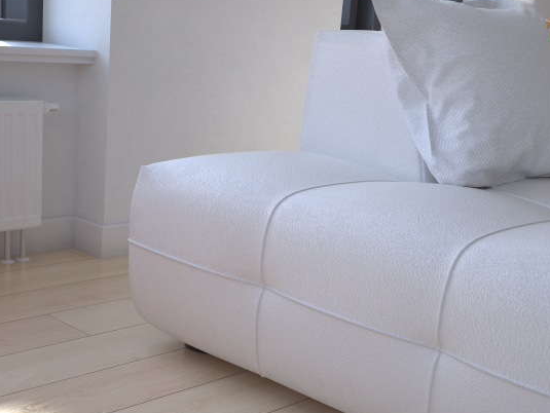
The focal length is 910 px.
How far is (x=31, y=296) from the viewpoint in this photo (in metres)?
2.33

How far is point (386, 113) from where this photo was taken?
216 cm

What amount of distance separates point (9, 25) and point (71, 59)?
28cm

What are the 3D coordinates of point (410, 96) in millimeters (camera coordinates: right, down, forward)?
(308, -249, 2074)

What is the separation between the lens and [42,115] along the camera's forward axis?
8.40 ft

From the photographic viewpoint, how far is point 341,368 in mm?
1629

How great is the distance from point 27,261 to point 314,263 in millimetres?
1257

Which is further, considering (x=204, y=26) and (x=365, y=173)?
(x=204, y=26)

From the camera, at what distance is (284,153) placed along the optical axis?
6.85 ft

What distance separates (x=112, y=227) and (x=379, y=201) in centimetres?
126

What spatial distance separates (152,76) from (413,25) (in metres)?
0.99

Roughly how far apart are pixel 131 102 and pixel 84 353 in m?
0.97

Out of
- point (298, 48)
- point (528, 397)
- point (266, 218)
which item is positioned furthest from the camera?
point (298, 48)

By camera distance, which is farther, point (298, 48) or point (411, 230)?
point (298, 48)

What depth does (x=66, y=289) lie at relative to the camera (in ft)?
7.91

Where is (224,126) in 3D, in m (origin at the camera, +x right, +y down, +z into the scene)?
(-0.16, -0.26, 3.01)

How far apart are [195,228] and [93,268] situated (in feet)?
2.79

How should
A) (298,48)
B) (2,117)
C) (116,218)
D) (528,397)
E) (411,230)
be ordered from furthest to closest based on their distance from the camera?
1. (298,48)
2. (116,218)
3. (2,117)
4. (411,230)
5. (528,397)

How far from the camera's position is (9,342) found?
2.01 metres

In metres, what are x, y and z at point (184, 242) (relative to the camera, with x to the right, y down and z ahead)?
(-0.19, 0.08, 1.89)

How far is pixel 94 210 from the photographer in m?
2.76

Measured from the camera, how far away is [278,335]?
174 cm
